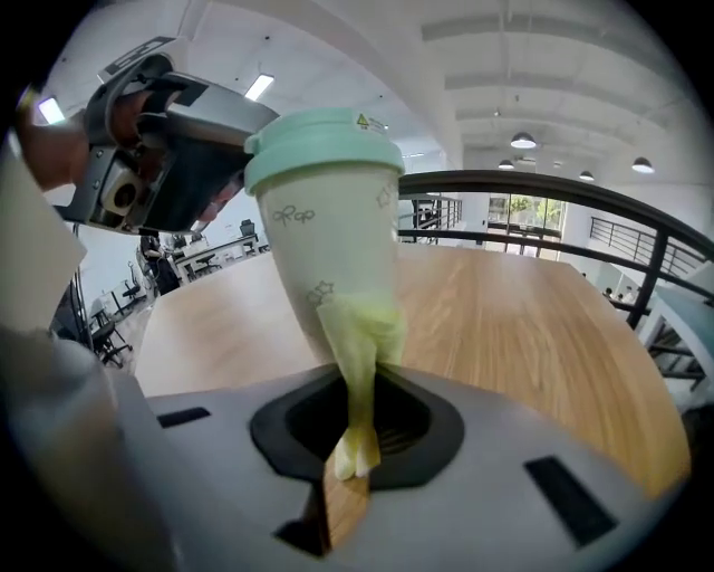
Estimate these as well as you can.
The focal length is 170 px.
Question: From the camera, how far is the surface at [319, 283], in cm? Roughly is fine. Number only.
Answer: 9

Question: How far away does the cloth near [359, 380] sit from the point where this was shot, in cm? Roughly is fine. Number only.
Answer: 8

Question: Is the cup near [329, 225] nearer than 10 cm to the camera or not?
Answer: Yes

